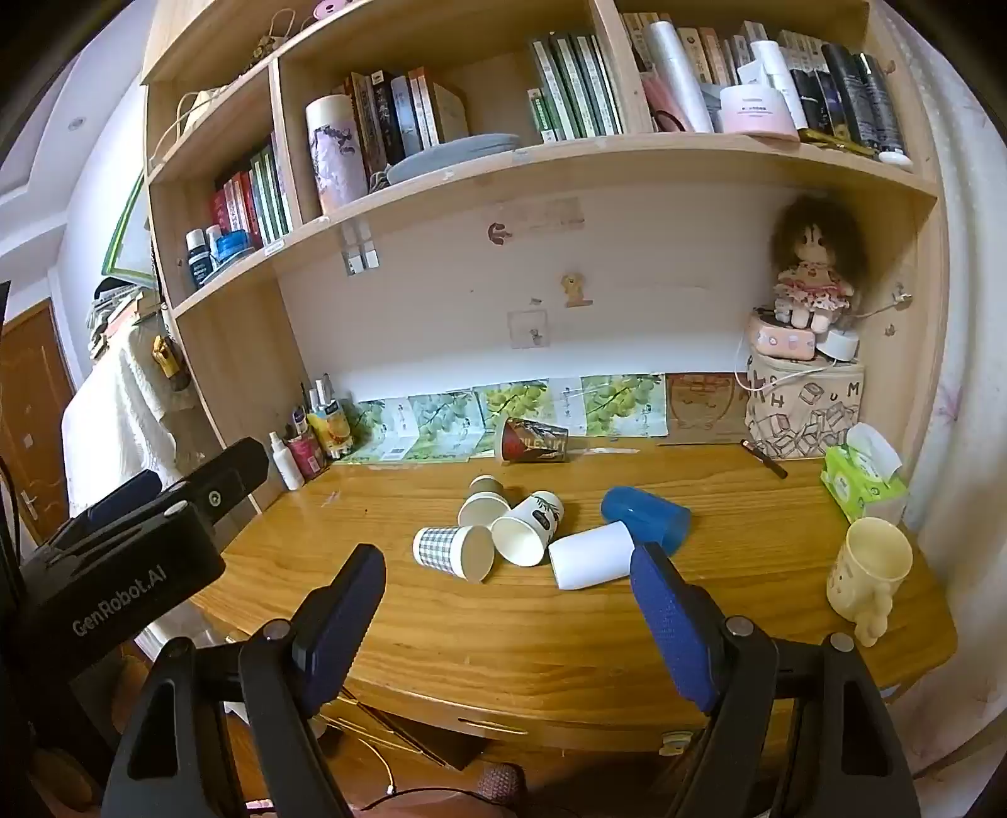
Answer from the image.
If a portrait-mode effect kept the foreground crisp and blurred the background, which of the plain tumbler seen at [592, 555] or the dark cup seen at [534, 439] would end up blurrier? the dark cup
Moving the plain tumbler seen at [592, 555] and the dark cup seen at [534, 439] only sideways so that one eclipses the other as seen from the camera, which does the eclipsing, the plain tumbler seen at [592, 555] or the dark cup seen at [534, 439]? the plain tumbler
